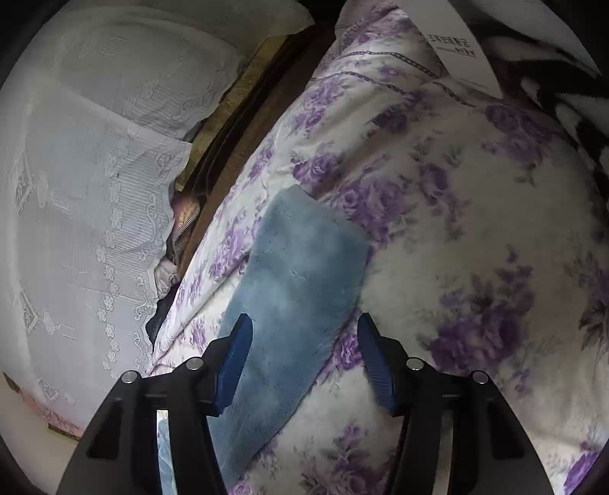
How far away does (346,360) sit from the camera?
105mm

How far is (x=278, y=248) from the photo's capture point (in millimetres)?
153

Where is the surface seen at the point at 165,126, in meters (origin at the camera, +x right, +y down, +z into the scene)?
(-0.273, -0.257, 0.339)

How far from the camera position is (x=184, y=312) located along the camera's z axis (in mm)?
281

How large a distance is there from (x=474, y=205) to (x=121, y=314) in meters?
0.79

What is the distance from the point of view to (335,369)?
0.352 ft

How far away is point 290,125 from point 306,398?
217 millimetres

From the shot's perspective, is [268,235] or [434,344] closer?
[434,344]

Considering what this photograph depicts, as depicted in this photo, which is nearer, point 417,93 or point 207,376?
point 207,376

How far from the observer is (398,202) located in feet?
0.37

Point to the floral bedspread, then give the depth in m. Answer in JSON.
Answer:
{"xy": [475, 228], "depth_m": 0.079}

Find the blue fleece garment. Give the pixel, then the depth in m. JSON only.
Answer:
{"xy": [293, 297], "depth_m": 0.139}

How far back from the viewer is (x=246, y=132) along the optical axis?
42.2cm

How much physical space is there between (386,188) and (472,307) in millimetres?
77

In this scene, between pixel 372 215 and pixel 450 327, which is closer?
pixel 450 327

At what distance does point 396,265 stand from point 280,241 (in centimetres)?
7.8

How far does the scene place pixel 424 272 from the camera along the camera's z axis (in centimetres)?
9.2

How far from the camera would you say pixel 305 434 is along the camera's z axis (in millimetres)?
102

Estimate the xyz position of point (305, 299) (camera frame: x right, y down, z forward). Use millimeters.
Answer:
(-1, 23, 133)
